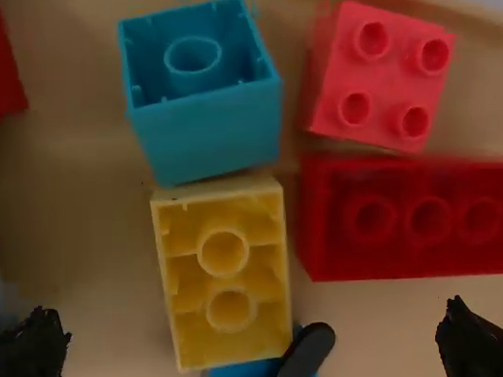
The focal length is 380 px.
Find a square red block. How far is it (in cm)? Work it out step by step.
Position in the image: (379, 78)
Endpoints: (309, 61), (439, 97)
Size in pixels = sqrt((439 - 309)^2 + (97 - 61)^2) = 135 px
Actual size ≈ 3.6 cm
Depth = focal length * actual size / size in pixels = 380 * 3.6 / 135 = 10.1 cm
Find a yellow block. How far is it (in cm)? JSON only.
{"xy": [222, 271], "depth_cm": 10.1}
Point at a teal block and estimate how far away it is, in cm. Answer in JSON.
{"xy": [201, 121], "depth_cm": 8.6}
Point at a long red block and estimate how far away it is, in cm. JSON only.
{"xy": [422, 219], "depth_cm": 10.8}
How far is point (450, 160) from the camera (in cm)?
10.9
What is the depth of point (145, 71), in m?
0.094
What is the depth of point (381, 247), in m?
0.107
